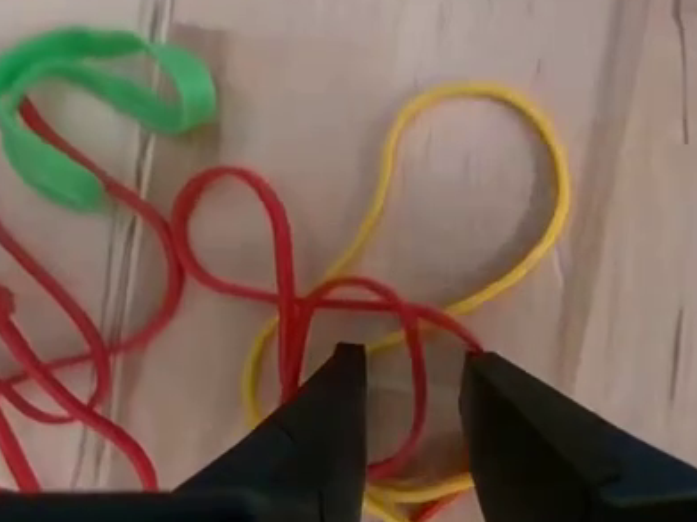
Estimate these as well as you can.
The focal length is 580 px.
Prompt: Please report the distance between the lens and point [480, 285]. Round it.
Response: 4 inches

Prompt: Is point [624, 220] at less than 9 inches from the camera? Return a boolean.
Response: true

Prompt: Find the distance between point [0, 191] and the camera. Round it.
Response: 5 inches

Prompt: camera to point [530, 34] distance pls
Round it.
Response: 4 inches

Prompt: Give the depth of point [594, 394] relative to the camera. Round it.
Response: 4 inches

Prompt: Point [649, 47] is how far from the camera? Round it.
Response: 4 inches

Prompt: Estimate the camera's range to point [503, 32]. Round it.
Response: 4 inches

